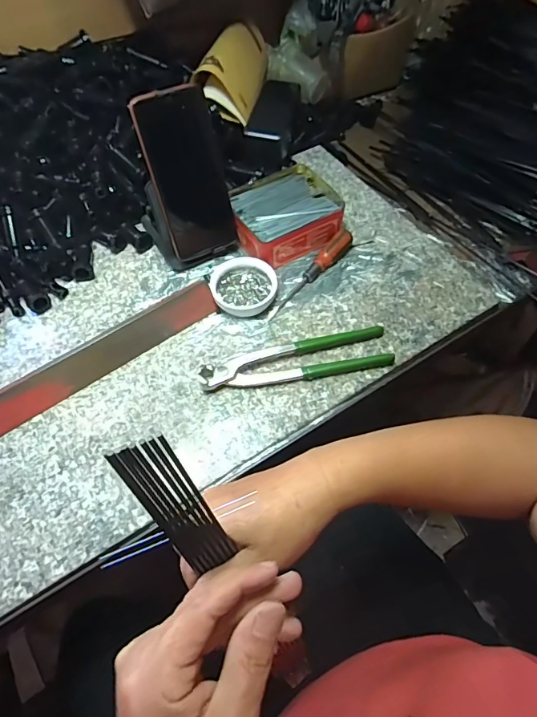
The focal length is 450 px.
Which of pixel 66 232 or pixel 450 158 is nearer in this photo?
pixel 66 232

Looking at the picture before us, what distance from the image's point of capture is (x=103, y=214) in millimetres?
565

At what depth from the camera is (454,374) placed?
34.48 inches

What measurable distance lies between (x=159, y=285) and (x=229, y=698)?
43.2 centimetres

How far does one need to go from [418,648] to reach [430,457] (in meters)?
0.171

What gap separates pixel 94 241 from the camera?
0.579 m

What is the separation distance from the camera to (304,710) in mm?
380

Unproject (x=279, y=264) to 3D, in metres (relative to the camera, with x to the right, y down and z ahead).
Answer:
(0.013, -0.112, 0.540)

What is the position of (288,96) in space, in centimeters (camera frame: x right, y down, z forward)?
(2.8, -37.2, 64.3)

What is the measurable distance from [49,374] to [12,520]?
0.143m

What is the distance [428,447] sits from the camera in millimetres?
327

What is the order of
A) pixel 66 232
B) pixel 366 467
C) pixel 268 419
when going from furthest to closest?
pixel 66 232, pixel 268 419, pixel 366 467

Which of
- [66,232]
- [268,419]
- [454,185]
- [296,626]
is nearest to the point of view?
[296,626]

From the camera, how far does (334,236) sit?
55.0 cm

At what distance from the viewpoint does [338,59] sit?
692mm

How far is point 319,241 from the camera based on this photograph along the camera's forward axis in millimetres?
560

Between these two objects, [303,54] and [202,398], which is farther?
[303,54]

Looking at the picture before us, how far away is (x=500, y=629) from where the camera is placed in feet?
3.276

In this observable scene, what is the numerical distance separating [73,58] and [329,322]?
510 millimetres

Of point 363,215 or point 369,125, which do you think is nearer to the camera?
point 363,215

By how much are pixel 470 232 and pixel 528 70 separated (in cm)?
25.4

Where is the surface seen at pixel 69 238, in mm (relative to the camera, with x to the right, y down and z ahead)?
(-246, -148, 558)

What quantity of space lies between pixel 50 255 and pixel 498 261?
1.817 ft
